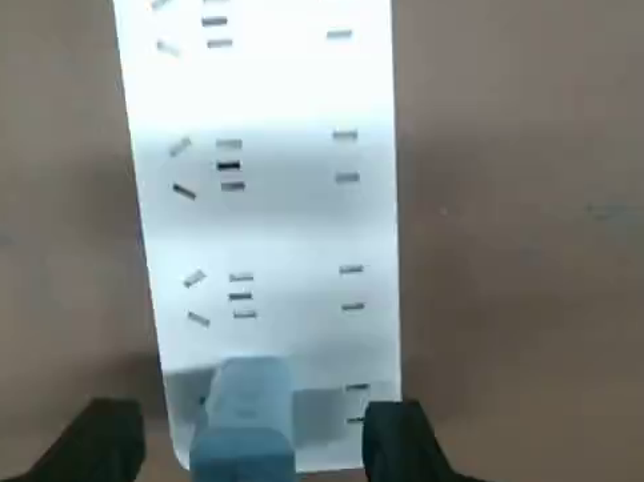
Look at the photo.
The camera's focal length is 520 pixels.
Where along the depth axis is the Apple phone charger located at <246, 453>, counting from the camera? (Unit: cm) Roughly 13.0 centimeters.
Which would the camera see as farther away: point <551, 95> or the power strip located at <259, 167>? Point <551, 95>.
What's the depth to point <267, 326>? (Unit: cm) Roughly 16.6 centimeters.
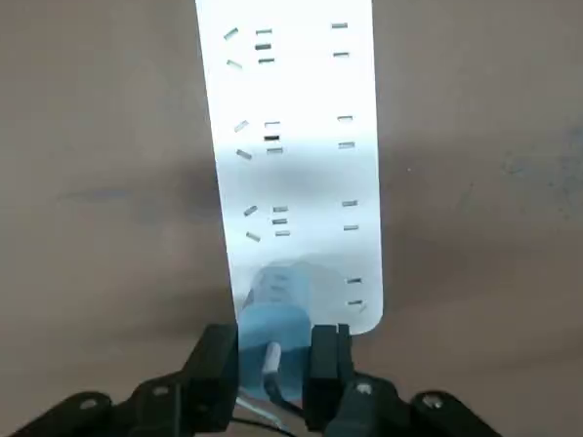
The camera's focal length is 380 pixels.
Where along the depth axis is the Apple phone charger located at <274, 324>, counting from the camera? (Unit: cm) Roughly 13.0 centimeters.
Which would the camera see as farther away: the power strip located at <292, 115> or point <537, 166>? Point <537, 166>.
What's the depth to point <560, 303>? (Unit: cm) Roughly 22.8 centimeters.
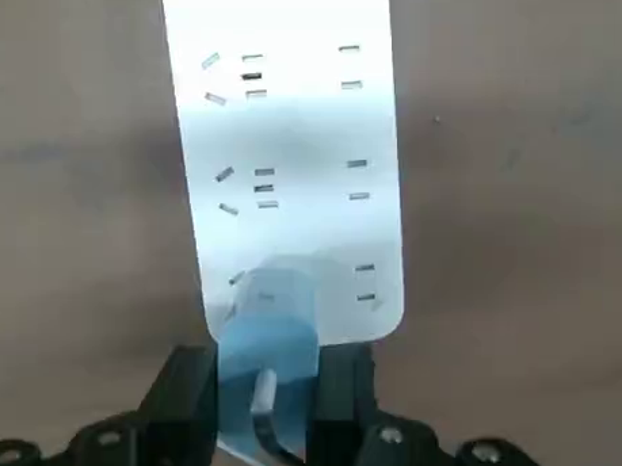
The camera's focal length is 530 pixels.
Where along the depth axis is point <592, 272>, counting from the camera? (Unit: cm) Roughly 24.0 centimeters.
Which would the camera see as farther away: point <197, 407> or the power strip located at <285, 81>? The power strip located at <285, 81>.
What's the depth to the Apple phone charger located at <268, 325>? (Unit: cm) Roughly 13.3 centimeters.
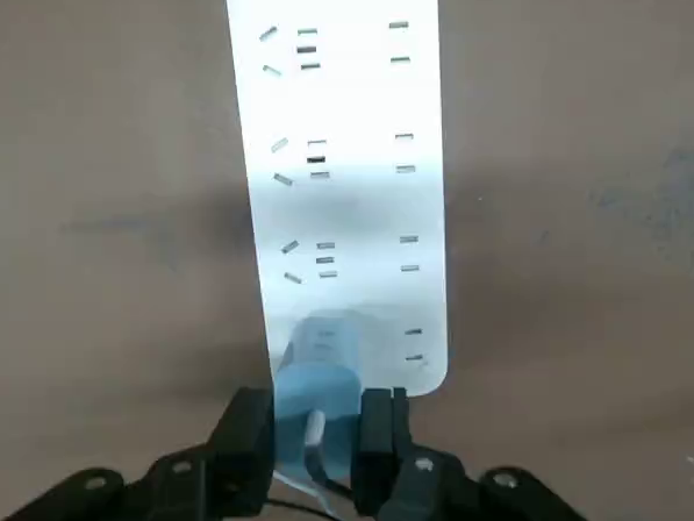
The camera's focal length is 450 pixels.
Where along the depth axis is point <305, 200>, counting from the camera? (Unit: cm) Roughly 18.5 centimeters.
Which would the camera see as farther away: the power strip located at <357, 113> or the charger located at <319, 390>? The power strip.
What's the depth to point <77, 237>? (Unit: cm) Roughly 20.7 centimeters.
